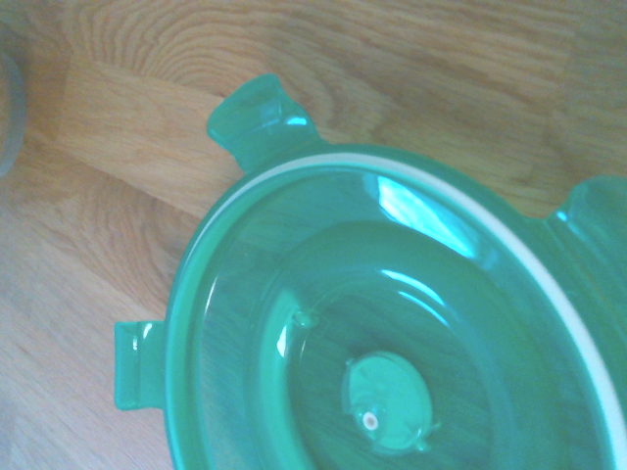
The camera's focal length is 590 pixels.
Question: Between the surface at (374, 104) and the surface at (7, 197), what's closest to the camera?
Answer: the surface at (374, 104)

Question: If you measured straight from the surface at (336, 65) to the surface at (255, 86) with a ruler, what would you get, in mm?
Answer: 33 millimetres

Question: How far is the surface at (255, 86) from where the picture was taken, in mm?
Answer: 216 millimetres

